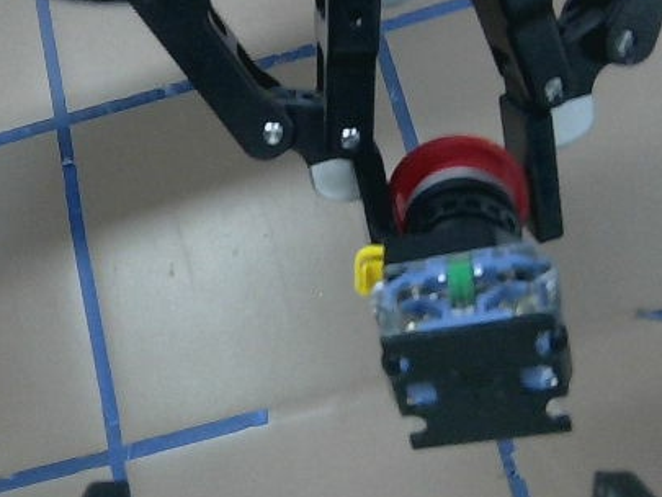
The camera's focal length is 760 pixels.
Query: From where the camera stands, is pixel (566, 203) or pixel (576, 74) closer? Use a full sentence.
Result: Of pixel (566, 203) and pixel (576, 74), the lower depth value goes to pixel (576, 74).
Query: How far would I have to move to get from pixel (576, 74) to pixel (175, 7) in a straight line? No need to be exact. Use a full sentence.
Result: The segment joining pixel (576, 74) and pixel (175, 7) has a length of 4 in.
Query: Which has the larger depth value, pixel (525, 314) or pixel (592, 38)? Use a full sentence.
Result: For pixel (525, 314) versus pixel (592, 38), the deeper object is pixel (592, 38).
Query: What distance is pixel (352, 76) from the camera at? No need to be exact. Use a full sentence.
Result: From the viewpoint of this photo, pixel (352, 76) is 7 in away.
Query: What's the depth of pixel (175, 7) in this frame? No need to be exact. Use a full sentence.
Result: The estimated depth of pixel (175, 7) from the camera is 6 in.
Query: depth from camera for pixel (543, 154)
No need to be exact. Use a full sentence.
Result: In camera coordinates, pixel (543, 154) has a depth of 8 in.
Query: How far is pixel (543, 154) to pixel (566, 203)? No need to be exact. Use a full sentence.
Result: The Euclidean distance from pixel (543, 154) to pixel (566, 203) measures 12 in.
